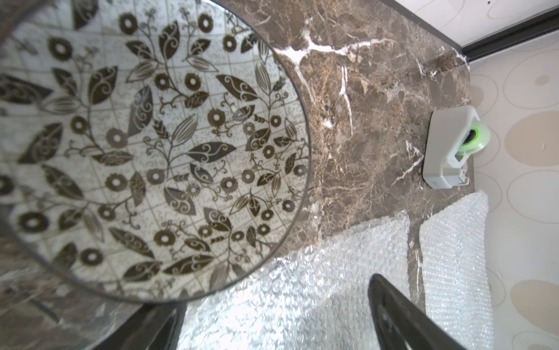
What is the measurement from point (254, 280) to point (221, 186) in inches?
3.02

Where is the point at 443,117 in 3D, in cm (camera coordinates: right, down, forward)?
(26.6, -8.5, 31.1)

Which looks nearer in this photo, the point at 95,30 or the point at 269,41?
the point at 95,30

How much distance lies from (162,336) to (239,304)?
0.249 feet

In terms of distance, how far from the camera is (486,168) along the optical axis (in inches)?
18.81

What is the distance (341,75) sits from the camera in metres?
0.211

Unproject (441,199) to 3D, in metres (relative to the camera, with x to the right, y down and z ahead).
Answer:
(0.296, 0.041, 0.349)

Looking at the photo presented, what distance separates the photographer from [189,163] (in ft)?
0.408

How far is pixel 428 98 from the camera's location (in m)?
0.322

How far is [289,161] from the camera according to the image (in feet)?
0.386

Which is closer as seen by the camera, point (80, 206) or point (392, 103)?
point (80, 206)

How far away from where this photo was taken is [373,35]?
0.242m

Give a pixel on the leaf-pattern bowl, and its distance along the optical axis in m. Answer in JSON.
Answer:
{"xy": [157, 151], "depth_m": 0.114}

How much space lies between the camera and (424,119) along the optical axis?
1.029ft

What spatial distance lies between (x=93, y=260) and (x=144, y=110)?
73mm

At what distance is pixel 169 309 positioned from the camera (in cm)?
8.0

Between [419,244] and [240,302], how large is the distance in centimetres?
29.4

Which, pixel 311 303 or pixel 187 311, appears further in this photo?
pixel 311 303
